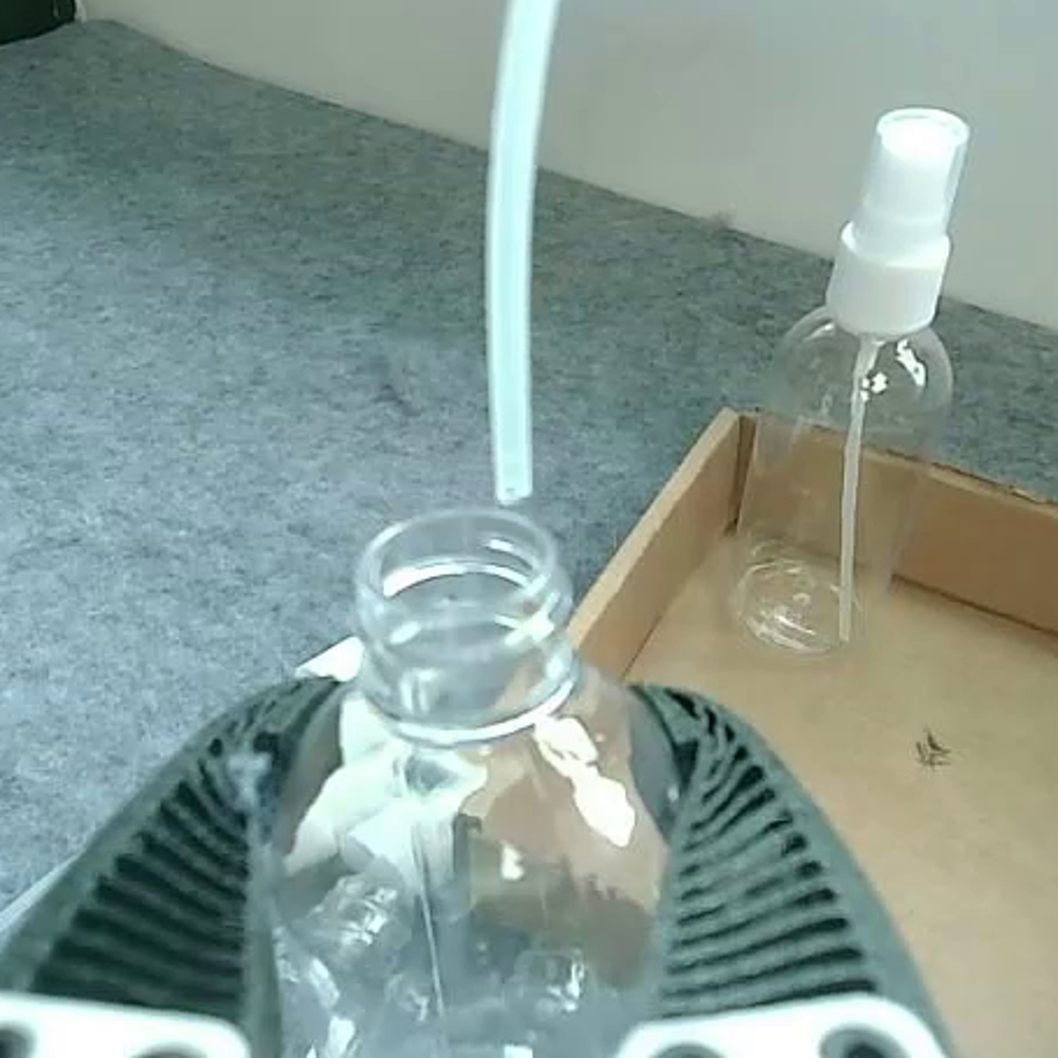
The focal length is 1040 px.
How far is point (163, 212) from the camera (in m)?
0.48
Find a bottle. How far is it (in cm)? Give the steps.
Pixel: (854, 412)
Endpoints: (779, 352), (947, 407)
Size in the image = √((947 - 779)² + (407 - 352)²) = 177 px
Physical size ≈ 3.9 cm
Distance = focal length · physical size / size in the image = 1040 · 3.9 / 177 = 22.9 cm
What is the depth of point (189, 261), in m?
0.45
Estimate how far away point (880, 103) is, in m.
0.41
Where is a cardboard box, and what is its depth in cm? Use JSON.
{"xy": [1049, 861], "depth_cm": 24.2}
